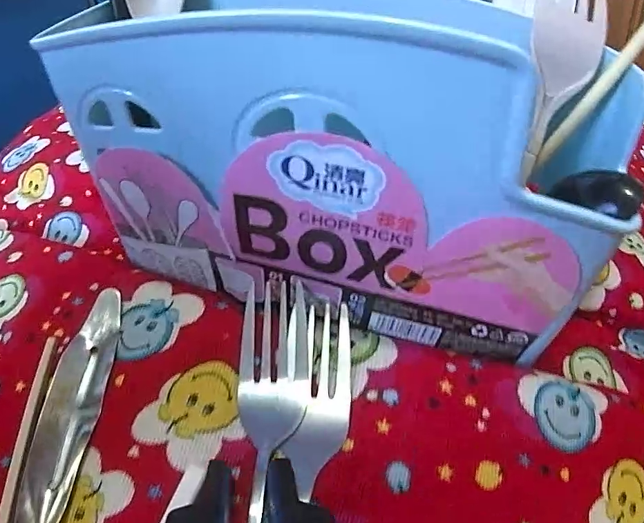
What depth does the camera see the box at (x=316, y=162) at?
0.110m
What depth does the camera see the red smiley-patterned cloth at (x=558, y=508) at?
0.107m
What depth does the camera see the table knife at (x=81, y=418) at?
0.123m
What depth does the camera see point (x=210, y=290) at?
0.169m
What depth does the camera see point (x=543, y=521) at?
0.104m
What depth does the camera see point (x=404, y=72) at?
0.086m
